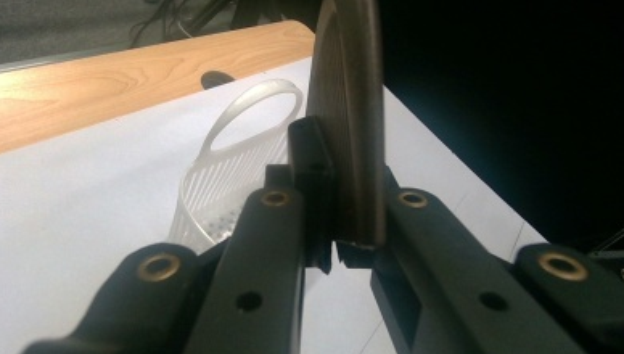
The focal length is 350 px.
(1) How far is pixel (356, 261) from me, looking through this camera, in inches?
Solution: 3.4
(2) Determine whether the basket seen at (222, 176) is located at a distance greater than 20 in from the camera.
Solution: No.
